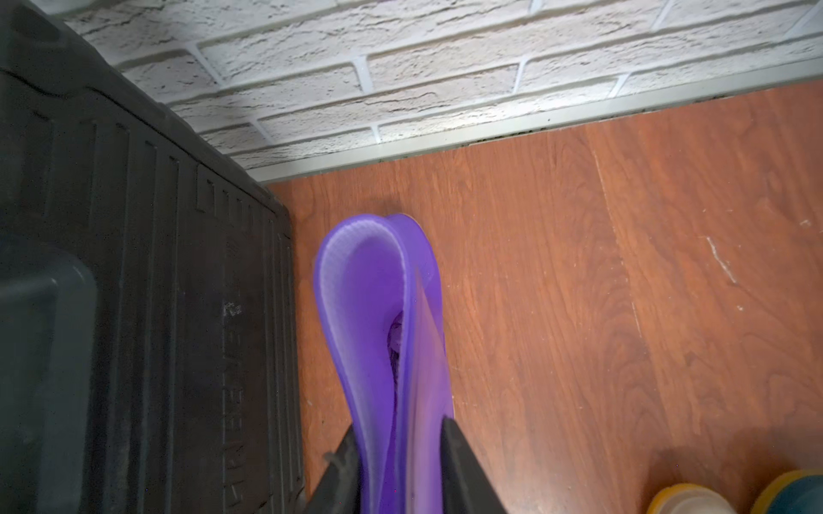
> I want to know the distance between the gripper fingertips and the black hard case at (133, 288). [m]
0.175 meters
